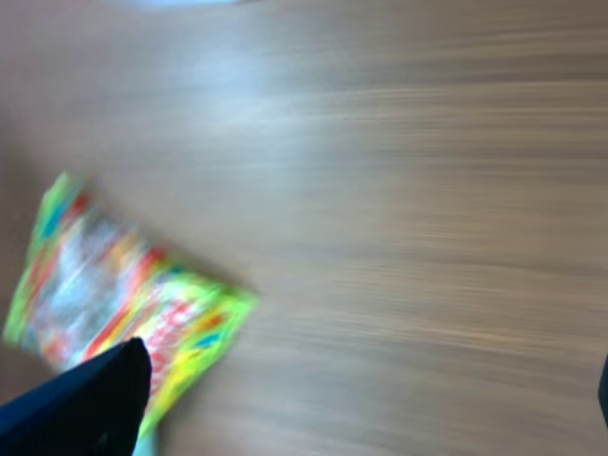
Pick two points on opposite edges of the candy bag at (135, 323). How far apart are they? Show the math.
Physical size ≈ 16.3 cm
Edge pixels: (27, 252), (205, 370)
Apparent size = √((205 - 27)² + (370 - 252)²) = 214 px
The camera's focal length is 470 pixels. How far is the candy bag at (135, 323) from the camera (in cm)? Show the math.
Depth = focal length × physical size / apparent size = 470 × 16.3 / 214 = 35.8 cm
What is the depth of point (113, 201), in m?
0.349
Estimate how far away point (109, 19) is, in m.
0.325
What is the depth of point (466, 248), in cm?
26.8
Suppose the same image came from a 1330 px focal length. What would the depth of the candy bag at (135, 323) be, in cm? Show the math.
Depth = focal length × physical size / apparent size = 1330 × 16.3 / 214 = 101.3 cm
